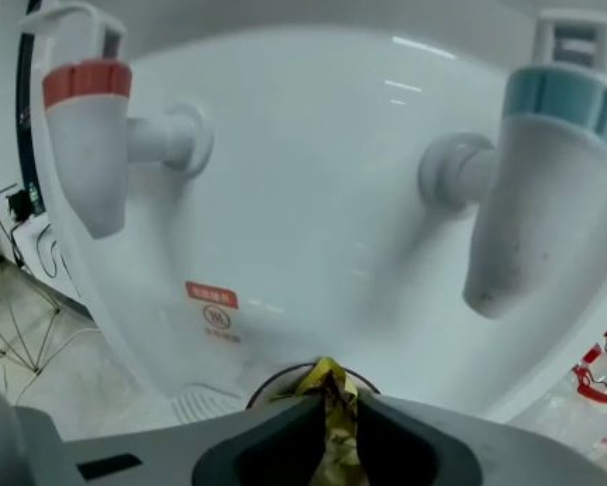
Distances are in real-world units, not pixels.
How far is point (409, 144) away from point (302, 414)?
116mm

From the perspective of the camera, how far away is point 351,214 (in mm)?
84

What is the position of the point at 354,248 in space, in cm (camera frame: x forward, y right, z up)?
(8.8, 2.1, -0.2)

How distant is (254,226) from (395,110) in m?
0.072

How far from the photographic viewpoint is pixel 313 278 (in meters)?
0.095

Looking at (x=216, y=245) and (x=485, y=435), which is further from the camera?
(x=216, y=245)

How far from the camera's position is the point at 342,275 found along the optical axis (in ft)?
0.301

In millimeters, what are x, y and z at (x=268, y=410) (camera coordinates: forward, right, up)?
(73, -17, -69)

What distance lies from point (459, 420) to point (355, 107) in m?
0.123

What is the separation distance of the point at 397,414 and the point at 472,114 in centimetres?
11.9

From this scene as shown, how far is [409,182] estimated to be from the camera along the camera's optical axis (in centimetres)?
7.5

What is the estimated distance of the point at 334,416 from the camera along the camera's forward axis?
3.31 inches

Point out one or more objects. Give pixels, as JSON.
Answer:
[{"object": "dispenser", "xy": [333, 206]}]

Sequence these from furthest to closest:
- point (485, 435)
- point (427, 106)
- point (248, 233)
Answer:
point (248, 233), point (427, 106), point (485, 435)

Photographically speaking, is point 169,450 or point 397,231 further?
point 397,231

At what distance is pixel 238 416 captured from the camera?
6.7cm

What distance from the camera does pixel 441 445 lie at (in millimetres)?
37

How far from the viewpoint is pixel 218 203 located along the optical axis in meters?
0.097
